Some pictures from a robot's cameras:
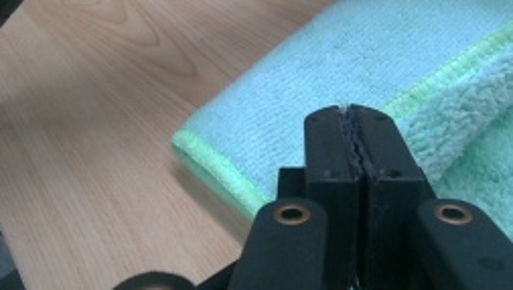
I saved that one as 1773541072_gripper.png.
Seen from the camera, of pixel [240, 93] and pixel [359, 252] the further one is pixel [240, 93].
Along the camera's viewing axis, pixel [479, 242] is 6 centimeters out.
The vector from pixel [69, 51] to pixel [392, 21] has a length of 18 centimeters.
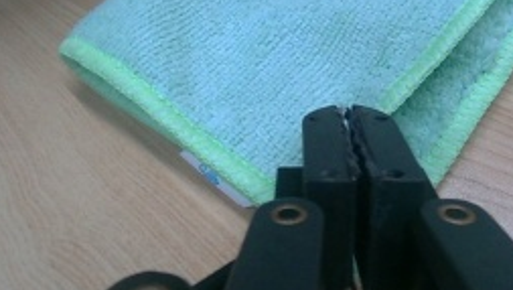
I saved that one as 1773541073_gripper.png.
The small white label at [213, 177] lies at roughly 11 centimeters from the camera.
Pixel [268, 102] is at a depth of 11 centimeters.
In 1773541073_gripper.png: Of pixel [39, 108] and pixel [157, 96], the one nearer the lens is pixel [157, 96].
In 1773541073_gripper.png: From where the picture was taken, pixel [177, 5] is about 14 centimeters away.
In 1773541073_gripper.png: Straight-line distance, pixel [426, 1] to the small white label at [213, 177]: 8 centimeters.
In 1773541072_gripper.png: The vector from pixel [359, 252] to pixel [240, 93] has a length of 11 centimeters.
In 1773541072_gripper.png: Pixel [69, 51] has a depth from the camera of 26 centimeters.
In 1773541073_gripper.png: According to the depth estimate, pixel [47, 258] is 13 centimeters from the camera.
